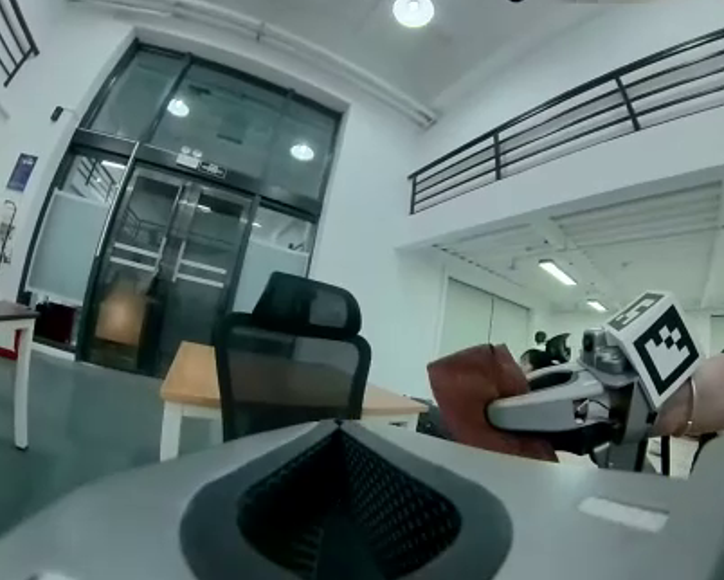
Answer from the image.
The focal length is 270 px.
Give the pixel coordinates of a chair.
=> [290, 357]
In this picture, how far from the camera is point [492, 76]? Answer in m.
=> 3.19 meters
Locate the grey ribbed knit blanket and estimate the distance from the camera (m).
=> I don't see a grey ribbed knit blanket.
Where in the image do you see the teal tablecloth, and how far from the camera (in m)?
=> No teal tablecloth in view, so I can't say.
